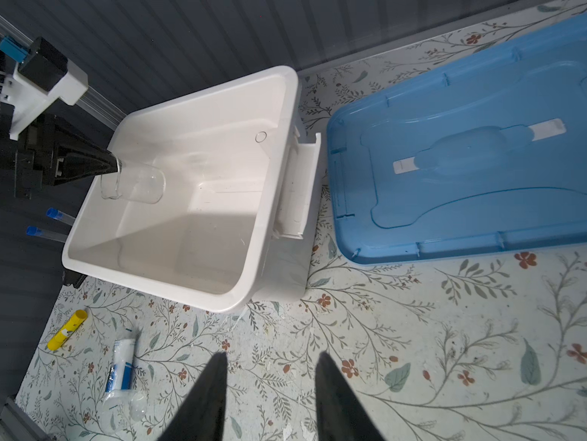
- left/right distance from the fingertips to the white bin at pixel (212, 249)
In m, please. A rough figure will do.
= left by 0.10
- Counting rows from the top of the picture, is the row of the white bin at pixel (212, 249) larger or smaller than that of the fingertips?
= smaller
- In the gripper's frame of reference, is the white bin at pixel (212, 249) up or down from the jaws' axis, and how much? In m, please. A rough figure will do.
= down by 0.16
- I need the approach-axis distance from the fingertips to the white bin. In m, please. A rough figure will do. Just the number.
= 0.32
